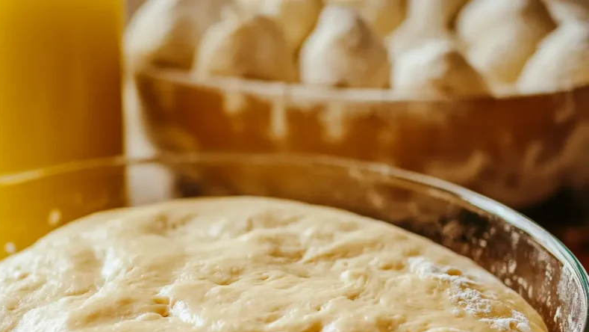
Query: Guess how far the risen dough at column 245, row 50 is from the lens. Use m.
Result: about 0.483 m
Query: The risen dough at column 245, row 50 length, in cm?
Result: about 4.3 cm
